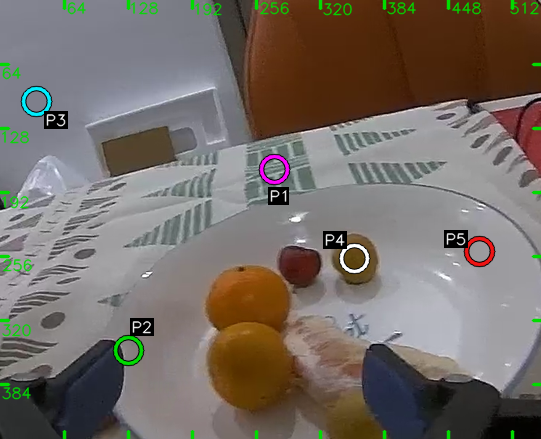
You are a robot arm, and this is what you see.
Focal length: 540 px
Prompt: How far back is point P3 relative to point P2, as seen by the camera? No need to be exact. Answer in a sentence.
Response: Point P3 is farther by 153 centimeters.

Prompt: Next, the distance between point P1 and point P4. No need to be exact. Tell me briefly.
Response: Around 19 centimeters.

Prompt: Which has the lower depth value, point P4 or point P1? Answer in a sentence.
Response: It looks like point P4 is nearer.

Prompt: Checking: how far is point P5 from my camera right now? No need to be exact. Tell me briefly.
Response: 26 centimeters from the camera.

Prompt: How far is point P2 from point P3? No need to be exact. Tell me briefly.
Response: Around 178 centimeters, point to point.

